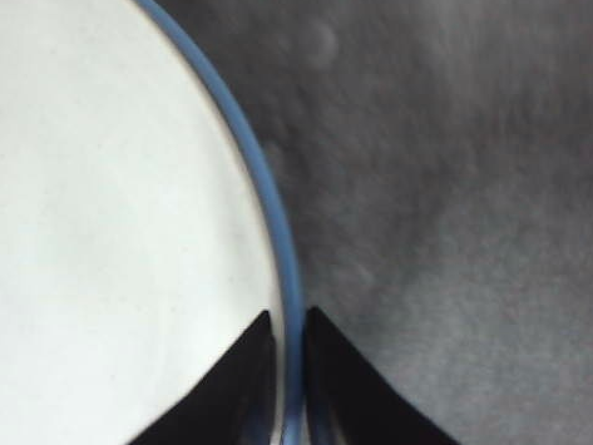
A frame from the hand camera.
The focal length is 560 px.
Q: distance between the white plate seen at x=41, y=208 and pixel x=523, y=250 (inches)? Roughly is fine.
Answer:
Just about 6 inches.
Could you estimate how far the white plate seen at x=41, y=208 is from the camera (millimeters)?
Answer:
Depth: 163 millimeters.
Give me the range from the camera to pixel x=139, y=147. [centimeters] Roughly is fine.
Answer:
About 15 centimeters.
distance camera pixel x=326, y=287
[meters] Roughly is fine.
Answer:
Looks like 0.19 meters.
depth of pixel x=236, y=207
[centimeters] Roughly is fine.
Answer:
Approximately 14 centimeters.
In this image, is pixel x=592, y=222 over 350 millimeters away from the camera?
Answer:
no
